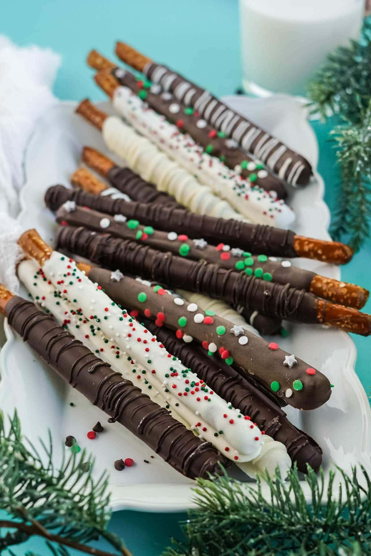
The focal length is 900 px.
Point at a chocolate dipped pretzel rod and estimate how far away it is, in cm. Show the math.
Pixel: (207, 227)
Edge pixels: (45, 194), (350, 256)
Apparent size = √((350 - 45)² + (256 - 194)²) = 311 px
Actual size ≈ 15.2 cm
Distance from the camera = focal length · actual size / apparent size = 900 · 15.2 / 311 = 44.0 cm
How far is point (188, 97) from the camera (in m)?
0.50
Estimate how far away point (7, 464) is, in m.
0.31
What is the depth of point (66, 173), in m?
0.49
